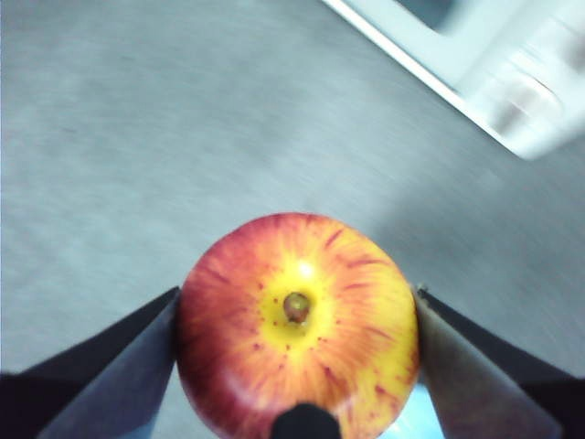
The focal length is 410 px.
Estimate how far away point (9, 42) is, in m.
0.33
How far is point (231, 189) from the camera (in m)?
0.32
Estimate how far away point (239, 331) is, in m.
0.10
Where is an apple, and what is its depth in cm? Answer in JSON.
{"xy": [297, 313], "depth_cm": 10.4}
